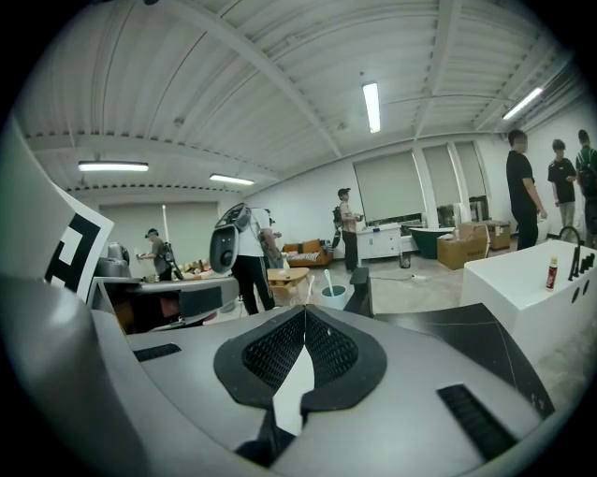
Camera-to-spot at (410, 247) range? 2.7 m.
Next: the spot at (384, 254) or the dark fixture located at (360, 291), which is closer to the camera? The dark fixture located at (360, 291).
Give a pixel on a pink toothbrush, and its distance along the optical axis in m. The camera can't see the pink toothbrush from here.
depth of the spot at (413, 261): 2.3 m.
